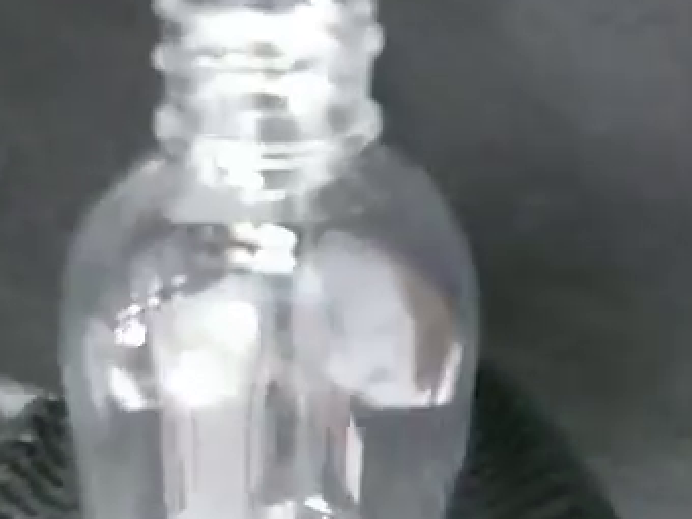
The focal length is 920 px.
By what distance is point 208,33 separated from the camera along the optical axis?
0.316 ft

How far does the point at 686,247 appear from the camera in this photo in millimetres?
110

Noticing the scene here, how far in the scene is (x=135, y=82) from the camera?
3.97 inches

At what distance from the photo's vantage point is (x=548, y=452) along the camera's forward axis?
0.354ft

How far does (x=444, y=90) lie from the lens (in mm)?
100

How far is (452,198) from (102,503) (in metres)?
0.056

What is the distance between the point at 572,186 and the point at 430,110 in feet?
0.062

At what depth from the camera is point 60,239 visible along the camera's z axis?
0.367 ft

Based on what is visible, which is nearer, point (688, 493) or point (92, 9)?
point (92, 9)

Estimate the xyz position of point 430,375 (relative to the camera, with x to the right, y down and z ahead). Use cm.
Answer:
(1.0, 1.4, 11.3)

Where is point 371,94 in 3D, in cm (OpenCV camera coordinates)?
(0.3, -1.8, 10.0)

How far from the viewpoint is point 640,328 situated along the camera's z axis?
4.60 inches

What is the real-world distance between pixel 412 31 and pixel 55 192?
0.150 ft

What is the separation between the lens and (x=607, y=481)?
0.131 m

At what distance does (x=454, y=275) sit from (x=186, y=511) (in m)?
0.043

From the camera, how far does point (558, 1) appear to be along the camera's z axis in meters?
0.095

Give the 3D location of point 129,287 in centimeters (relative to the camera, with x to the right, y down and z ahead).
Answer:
(-2.5, 0.3, 10.7)

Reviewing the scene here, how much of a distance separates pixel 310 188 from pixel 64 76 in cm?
3.0

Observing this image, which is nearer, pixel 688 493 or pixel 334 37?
pixel 334 37
